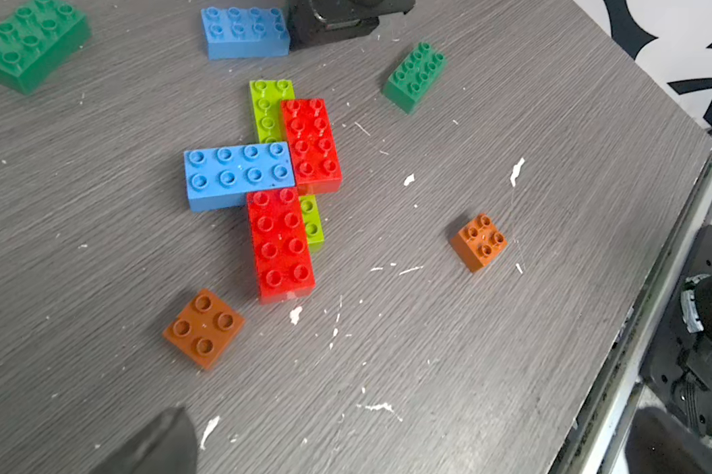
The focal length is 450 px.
The forward offset of the dark green studded brick @ (42, 32) from the gripper's fingertips along the gripper's pointing direction is 24.8 cm.
The forward offset of the red lego brick @ (280, 248) from the gripper's fingertips along the gripper's pointing direction is 16.6 cm.
The forward offset of the blue brick @ (226, 172) from the gripper's fingertips along the gripper's pointing direction is 19.3 cm.
The in-plane displacement between the gripper axis and the dark green studded brick @ (42, 32) amounts to 24.0 cm left and 3.5 cm up.
Relative to the end effector, the blue brick @ (226, 172) falls on the left.
Compared with the jaws, the red lego brick @ (280, 248) is off to the left.
